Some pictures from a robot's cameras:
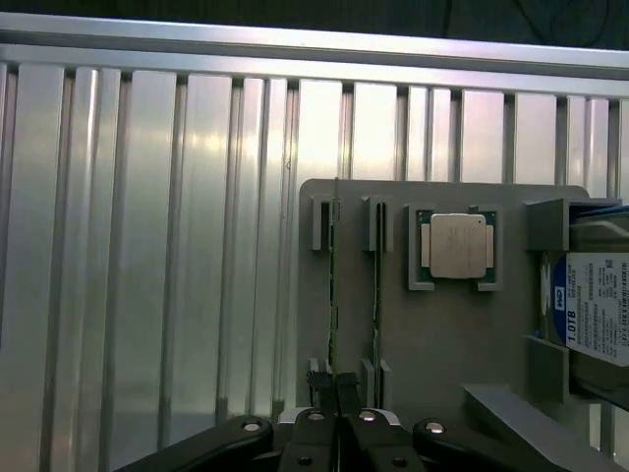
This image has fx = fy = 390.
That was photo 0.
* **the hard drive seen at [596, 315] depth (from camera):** 8.5 inches
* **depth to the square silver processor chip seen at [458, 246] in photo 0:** 10.1 inches
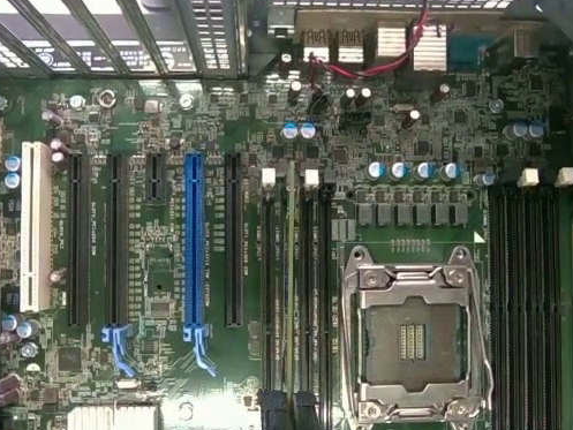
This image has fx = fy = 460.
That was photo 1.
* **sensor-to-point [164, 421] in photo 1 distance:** 9.1 inches
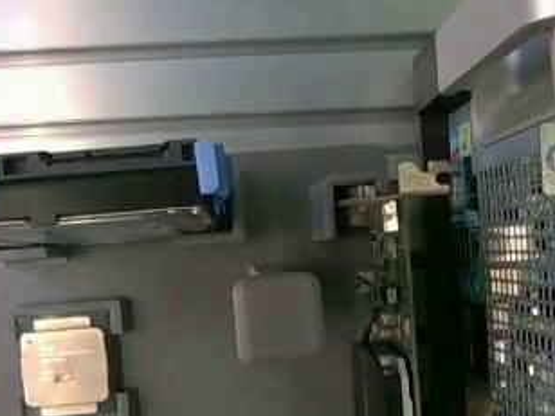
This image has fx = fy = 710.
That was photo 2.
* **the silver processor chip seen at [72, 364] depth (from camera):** 13.8 inches
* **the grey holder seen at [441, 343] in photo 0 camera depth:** 10.6 inches
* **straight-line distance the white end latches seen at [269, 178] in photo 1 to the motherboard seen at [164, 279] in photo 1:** 3.1 inches
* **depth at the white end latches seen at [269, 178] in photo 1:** 8.9 inches
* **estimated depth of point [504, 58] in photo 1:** 9.7 inches
